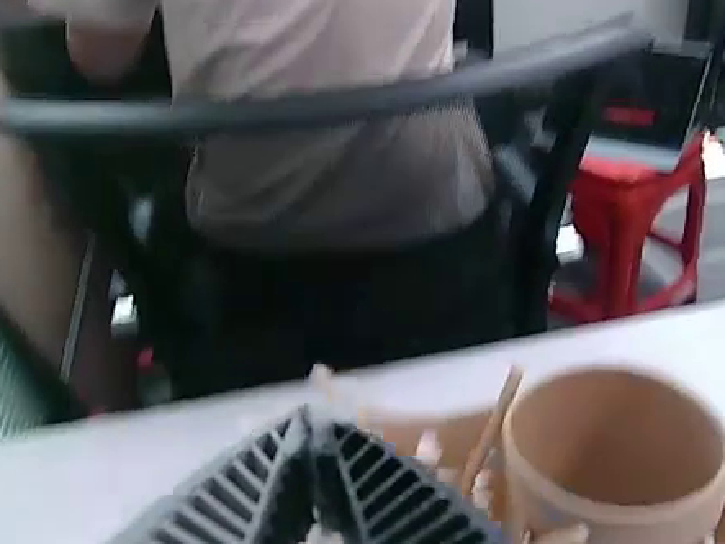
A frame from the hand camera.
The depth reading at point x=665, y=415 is 29.1cm.
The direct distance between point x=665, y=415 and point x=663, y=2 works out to 219.3cm.
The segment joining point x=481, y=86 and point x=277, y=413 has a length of 28.5cm.
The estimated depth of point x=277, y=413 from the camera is 52.0cm.
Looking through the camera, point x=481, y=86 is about 55.8cm away.
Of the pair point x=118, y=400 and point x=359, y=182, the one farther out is point x=118, y=400.
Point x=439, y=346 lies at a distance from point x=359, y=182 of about 20.0cm.
